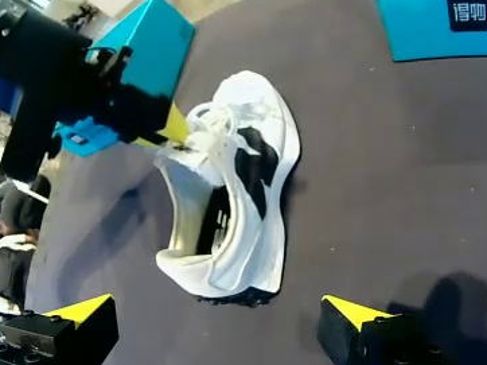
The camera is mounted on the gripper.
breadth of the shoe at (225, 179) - 4.9 in
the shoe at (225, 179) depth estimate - 10.6 in
